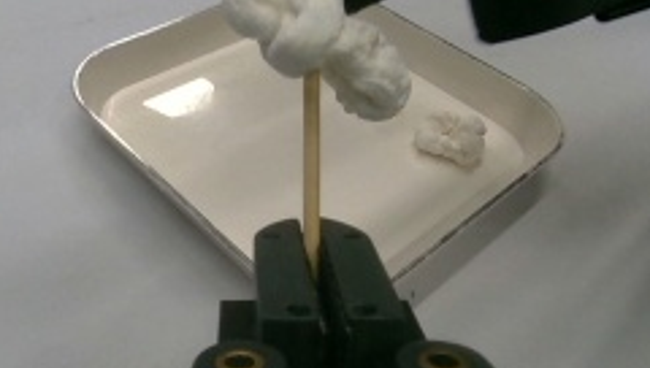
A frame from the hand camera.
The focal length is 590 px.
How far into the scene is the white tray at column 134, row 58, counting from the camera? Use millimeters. The camera is 241 millimeters from the white tray at column 134, row 58.
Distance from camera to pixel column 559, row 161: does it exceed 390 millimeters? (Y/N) N
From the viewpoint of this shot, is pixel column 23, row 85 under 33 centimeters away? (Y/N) Y
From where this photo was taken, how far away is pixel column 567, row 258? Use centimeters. It's 21.6 centimeters away.
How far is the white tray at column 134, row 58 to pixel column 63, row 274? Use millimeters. My estimate is 105 millimeters.
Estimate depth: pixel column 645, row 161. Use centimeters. Approximately 26.4 centimeters.
